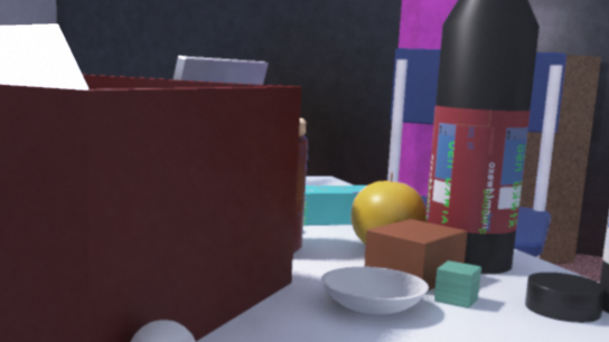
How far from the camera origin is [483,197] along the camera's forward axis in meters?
0.646

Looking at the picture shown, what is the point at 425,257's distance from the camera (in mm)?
585

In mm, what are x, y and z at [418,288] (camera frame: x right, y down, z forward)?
(91, 95, 552)

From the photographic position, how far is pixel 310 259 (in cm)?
67.5

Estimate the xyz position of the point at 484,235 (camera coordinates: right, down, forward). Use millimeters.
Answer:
(168, 61, 651)

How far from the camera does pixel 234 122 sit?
476 millimetres

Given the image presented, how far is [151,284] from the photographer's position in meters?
0.404

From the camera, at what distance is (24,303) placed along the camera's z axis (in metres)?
0.373

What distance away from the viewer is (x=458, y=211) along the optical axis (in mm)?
654

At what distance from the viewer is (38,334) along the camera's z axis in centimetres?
37.1

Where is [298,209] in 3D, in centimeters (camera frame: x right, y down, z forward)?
(-0.6, 3.8, 67.8)

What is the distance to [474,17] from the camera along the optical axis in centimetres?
63.1
